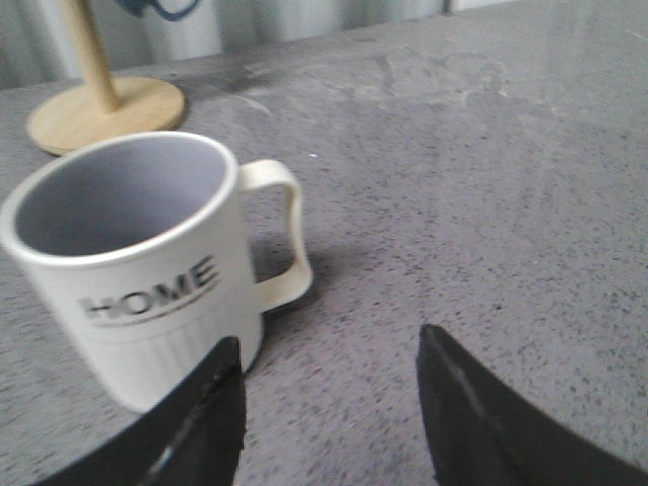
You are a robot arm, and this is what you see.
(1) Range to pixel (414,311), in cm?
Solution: 24.0
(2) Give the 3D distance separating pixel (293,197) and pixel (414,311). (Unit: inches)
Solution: 3.3
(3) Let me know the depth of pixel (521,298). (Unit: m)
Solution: 0.241
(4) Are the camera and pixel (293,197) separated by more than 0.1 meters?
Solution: Yep
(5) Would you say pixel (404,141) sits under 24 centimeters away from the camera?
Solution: Nope
